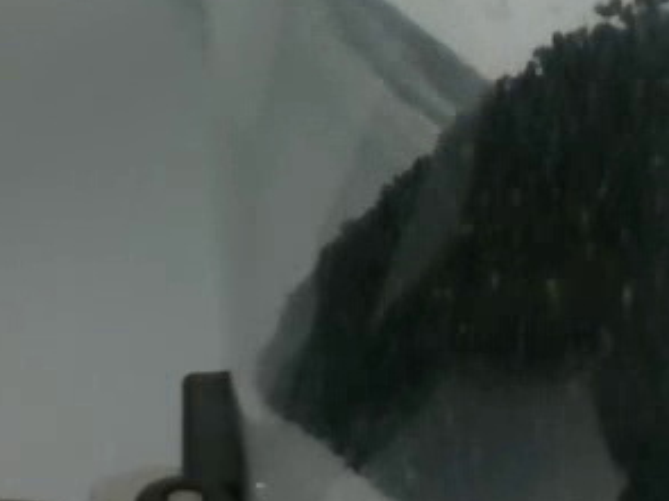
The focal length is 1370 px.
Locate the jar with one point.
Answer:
(545,98)

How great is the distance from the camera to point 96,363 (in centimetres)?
69.0

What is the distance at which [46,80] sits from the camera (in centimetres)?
78.7

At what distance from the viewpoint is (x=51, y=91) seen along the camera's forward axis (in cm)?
78.3

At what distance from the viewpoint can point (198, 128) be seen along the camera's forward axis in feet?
2.506

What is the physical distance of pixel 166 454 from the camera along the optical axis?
66.5 centimetres

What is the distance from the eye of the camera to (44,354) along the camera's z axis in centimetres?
69.3

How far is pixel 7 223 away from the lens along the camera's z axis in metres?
0.735

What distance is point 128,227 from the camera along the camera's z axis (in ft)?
2.400

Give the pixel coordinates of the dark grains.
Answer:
(545, 236)
